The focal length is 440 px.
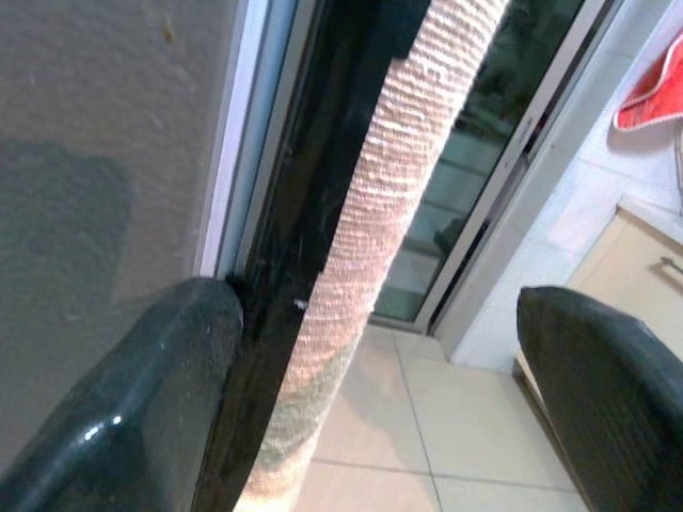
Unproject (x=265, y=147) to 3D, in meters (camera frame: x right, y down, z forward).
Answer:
(-0.014, -0.019, 0.078)

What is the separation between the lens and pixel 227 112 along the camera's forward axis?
0.077 meters

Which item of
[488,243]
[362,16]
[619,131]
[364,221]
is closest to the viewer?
[362,16]

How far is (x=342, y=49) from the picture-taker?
0.223ft

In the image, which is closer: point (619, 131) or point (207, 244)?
point (207, 244)

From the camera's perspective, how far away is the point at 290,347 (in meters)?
0.099

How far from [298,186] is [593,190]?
1166mm

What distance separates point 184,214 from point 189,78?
0.029 meters

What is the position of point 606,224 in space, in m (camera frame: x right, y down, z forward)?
(0.671, -0.075, 1.097)

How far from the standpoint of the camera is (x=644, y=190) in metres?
1.049

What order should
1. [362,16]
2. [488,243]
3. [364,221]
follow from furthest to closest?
[488,243]
[364,221]
[362,16]

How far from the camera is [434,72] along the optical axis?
0.244 feet

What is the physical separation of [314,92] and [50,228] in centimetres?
6.2

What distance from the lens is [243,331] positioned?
3.76 inches

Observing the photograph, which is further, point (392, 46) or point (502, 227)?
point (502, 227)

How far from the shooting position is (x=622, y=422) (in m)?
0.065

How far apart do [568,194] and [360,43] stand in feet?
3.748

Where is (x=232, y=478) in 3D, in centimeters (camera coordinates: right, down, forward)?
(-3.1, 6.3, 12.0)

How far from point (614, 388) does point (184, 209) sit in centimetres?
8.6

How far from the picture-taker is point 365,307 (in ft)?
0.354

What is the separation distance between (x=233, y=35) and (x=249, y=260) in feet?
0.137

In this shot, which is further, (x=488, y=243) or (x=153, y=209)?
(x=488, y=243)

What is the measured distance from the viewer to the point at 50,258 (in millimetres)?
93
